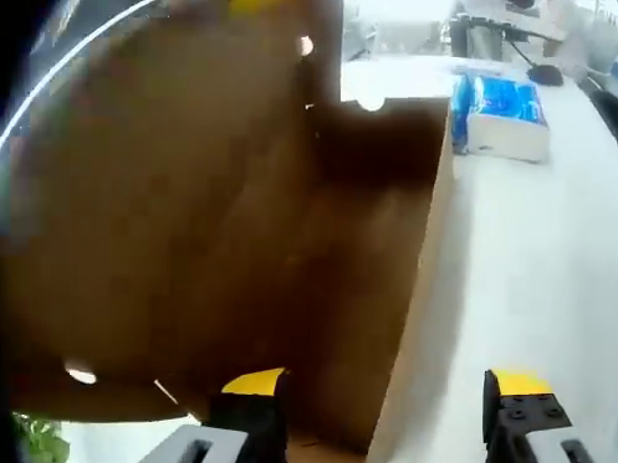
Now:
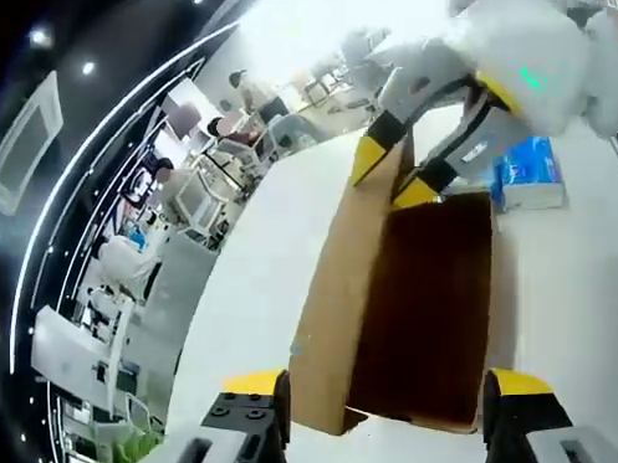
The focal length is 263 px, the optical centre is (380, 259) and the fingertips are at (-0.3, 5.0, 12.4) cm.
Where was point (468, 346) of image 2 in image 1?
[370, 337]
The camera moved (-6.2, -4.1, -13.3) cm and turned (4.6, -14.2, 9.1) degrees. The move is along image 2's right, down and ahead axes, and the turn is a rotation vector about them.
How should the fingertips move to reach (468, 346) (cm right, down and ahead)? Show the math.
Match in image 1: (370, 337)
Lens distortion: too large to triangulate
Depth by eye ≈ 31.7 cm
Right of the camera ≈ 11.5 cm
Down from the camera ≈ 11.4 cm
Offset = (right, down, depth) - fingertips = (11.5, 11.4, 31.7) - (-0.3, 5.0, 12.4) = (11.8, 6.4, 19.3) cm
Between the fingers? no
